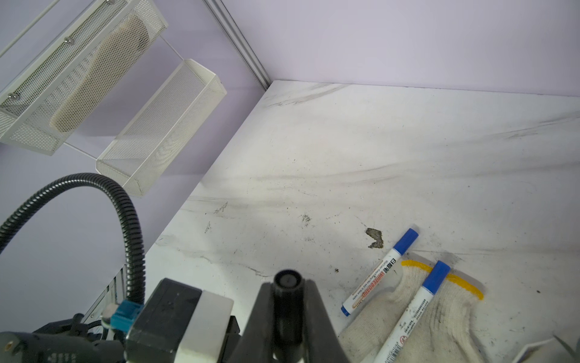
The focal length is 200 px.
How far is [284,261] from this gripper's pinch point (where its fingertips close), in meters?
0.279

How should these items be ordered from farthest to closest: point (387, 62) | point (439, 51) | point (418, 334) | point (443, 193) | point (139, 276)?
point (387, 62)
point (439, 51)
point (443, 193)
point (418, 334)
point (139, 276)

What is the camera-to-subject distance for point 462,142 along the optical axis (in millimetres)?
296

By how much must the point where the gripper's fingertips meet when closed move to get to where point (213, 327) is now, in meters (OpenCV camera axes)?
(-0.038, 0.026, 0.014)

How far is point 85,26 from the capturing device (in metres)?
0.417

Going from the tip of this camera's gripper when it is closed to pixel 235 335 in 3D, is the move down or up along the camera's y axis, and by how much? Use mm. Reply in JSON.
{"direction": "down", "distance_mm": 72}

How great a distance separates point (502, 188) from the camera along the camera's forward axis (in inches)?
9.80

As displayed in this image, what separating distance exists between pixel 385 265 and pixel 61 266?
0.776 m

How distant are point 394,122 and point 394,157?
0.070 metres

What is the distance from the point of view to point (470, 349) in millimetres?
198

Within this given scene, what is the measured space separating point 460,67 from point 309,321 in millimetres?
407

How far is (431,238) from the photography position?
0.863ft

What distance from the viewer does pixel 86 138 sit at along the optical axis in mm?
476

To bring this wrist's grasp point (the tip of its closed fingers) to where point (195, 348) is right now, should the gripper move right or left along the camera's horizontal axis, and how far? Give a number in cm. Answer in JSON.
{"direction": "left", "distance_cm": 4.4}

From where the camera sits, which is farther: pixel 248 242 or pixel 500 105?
pixel 248 242

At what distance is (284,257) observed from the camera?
0.361 meters

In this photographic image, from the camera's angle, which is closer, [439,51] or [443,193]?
[443,193]

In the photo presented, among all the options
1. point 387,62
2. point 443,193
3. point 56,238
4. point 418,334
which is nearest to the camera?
point 418,334

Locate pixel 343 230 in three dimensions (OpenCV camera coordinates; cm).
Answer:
(9.2, 8.2, 32.9)

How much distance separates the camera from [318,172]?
1.346 feet

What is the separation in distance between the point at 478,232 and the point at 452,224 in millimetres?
25

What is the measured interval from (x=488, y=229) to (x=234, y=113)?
26.33 inches

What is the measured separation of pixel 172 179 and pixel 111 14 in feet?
1.275

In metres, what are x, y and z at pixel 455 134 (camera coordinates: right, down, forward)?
(0.256, -0.059, 0.306)

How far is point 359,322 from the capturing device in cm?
25.2

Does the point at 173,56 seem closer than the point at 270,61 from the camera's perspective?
Yes

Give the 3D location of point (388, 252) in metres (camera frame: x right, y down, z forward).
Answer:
(0.141, 0.099, 0.281)
